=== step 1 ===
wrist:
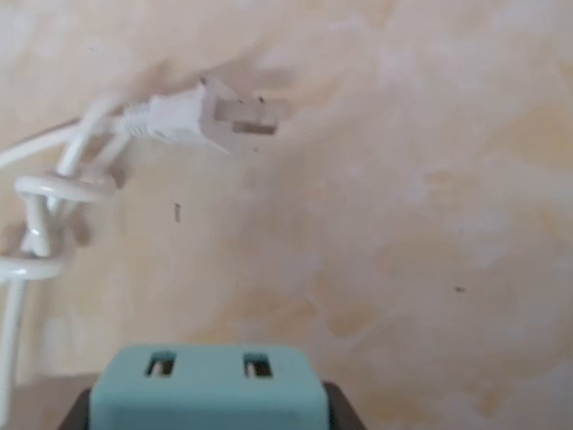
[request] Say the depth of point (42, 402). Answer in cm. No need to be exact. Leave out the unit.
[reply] 17
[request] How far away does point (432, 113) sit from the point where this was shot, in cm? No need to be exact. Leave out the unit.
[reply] 15
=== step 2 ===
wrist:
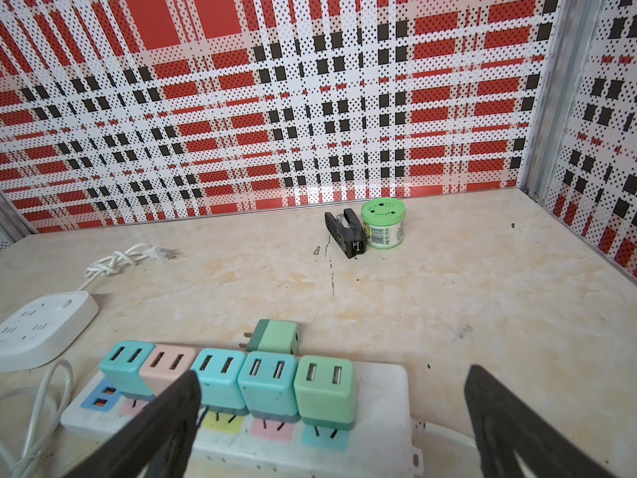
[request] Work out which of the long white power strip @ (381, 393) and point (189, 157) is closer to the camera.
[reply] long white power strip @ (381, 393)
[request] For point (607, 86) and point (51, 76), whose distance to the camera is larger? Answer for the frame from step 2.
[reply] point (51, 76)
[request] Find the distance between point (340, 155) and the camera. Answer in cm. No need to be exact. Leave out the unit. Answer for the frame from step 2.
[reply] 57
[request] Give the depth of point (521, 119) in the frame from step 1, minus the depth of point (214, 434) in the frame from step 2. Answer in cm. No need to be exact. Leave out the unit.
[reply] -7
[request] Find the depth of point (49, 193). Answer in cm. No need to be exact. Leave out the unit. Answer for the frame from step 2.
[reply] 67
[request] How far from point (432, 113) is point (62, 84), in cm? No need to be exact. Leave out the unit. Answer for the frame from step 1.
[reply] 16
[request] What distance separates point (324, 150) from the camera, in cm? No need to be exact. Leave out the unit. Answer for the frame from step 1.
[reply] 16
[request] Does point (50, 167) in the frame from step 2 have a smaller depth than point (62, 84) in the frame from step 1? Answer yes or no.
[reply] No.
